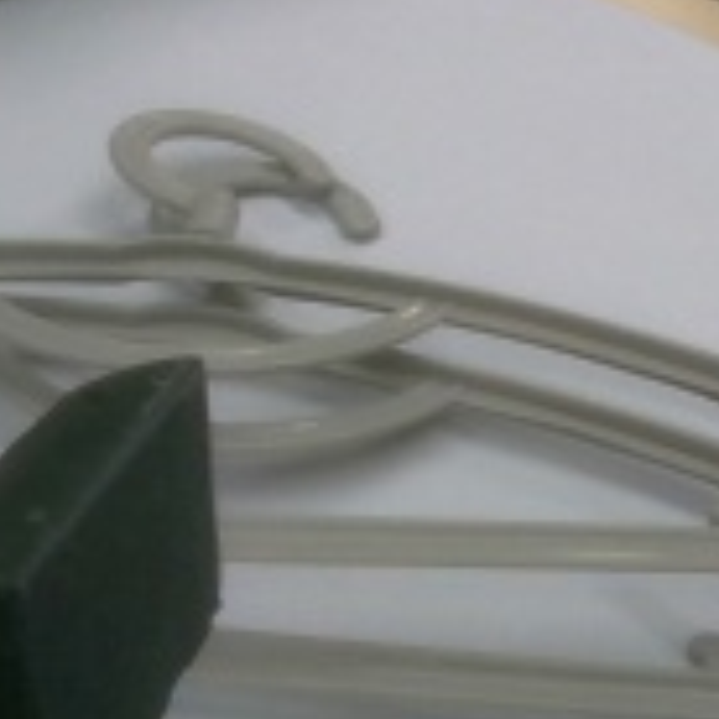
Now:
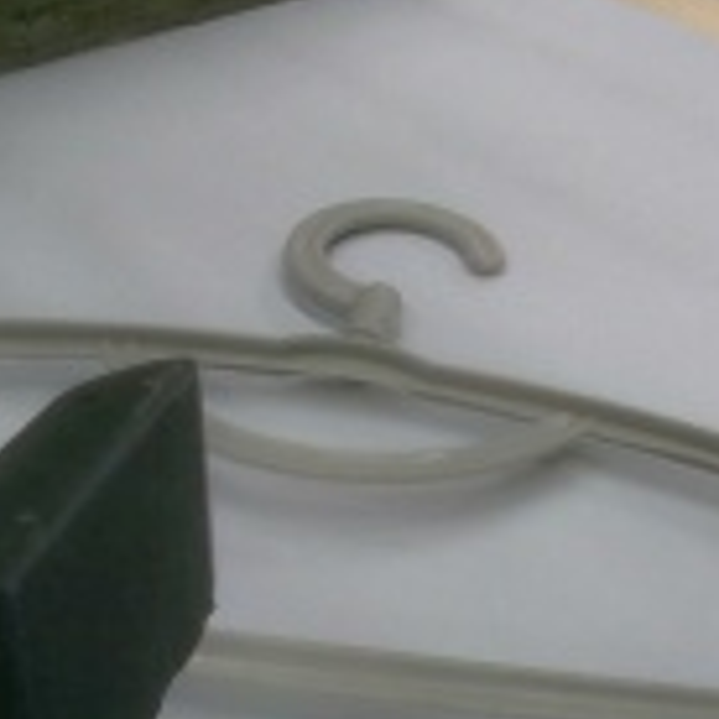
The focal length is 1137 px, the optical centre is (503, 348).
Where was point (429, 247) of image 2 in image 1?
[300, 212]
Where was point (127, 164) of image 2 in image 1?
out of view
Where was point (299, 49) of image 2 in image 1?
[175, 7]
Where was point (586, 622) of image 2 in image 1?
[442, 594]
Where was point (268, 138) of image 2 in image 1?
[136, 99]
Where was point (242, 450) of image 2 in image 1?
hidden
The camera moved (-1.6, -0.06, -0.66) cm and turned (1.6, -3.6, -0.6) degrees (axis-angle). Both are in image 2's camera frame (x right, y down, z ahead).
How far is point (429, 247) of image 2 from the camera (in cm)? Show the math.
Match in image 1: (300, 212)
Lens distortion: small
Corrected for the turn = (300, 212) rotated by (-1.6, 3.6, 0.6) degrees = (375, 243)
Disparity in x = 375 - 429 = -54 px
Pixels from centre = 375 - 503 = -128 px
Depth = (focal length * move right - pixels from centre * move ahead) / disparity = (1137 * (-1.6) - (-128) * (-0.66)) / (-54) = (-1819.2 - 84.48) / (-54) = -1903.68 / (-54) = 35.3 cm
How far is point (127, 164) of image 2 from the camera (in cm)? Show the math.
Match in image 1: out of view, so can't triangulate
Estimated depth ≈ 37.3 cm
